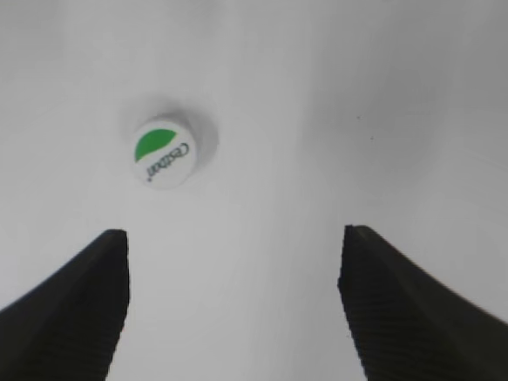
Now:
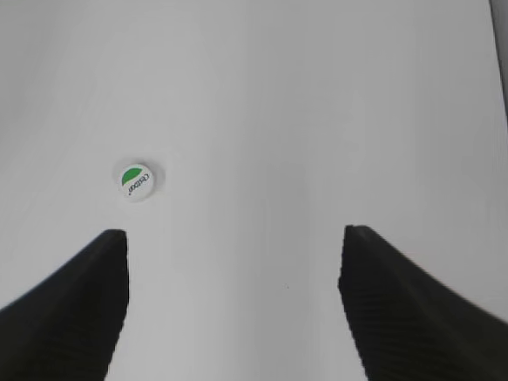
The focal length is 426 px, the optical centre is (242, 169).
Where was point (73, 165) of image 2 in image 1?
[39, 103]
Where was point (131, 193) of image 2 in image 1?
[152, 177]
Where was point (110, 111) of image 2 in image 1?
out of view
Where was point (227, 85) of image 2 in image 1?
out of view
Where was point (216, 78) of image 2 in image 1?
out of view
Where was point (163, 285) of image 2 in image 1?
[203, 326]
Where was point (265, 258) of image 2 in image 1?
hidden
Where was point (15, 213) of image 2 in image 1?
out of view
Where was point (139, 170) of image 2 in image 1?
[171, 134]
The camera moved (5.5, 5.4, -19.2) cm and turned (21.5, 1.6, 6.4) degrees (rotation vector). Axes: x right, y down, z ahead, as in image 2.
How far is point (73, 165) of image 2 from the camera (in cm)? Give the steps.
Same point in image 1: (39, 103)
Lens distortion: small
Without the rotation = (39, 103) rotated by (-21.5, -1.6, -6.4) degrees = (22, 290)
Parallax in y = 290 - 165 = 125 px
Pixels from centre = 290 - 169 = 121 px
Depth = (focal length × move down - pixels from centre × move ahead) / parallax = (426 × 5.4 - 121 × (-19.2)) / 125 = (2300.4 - (-2323.2)) / 125 = 4623.6 / 125 = 37.0 cm
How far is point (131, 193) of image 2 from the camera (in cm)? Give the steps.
Same point in image 1: (152, 177)
Lens distortion: small
Without the rotation = (152, 177) rotated by (-21.5, -1.6, -6.4) degrees = (142, 359)
Parallax in y = 359 - 193 = 166 px
Pixels from centre = 359 - 169 = 190 px
Depth = (focal length × move down - pixels from centre × move ahead) / parallax = (426 × 5.4 - 190 × (-19.2)) / 166 = (2300.4 - (-3648)) / 166 = 5948.4 / 166 = 35.8 cm
